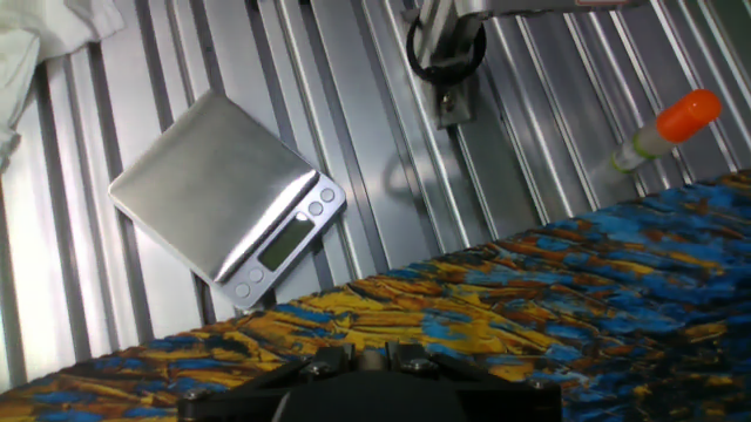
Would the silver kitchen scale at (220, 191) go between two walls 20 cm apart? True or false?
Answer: true
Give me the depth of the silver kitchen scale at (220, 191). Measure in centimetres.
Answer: Roughly 35.2 cm from the viewpoint.
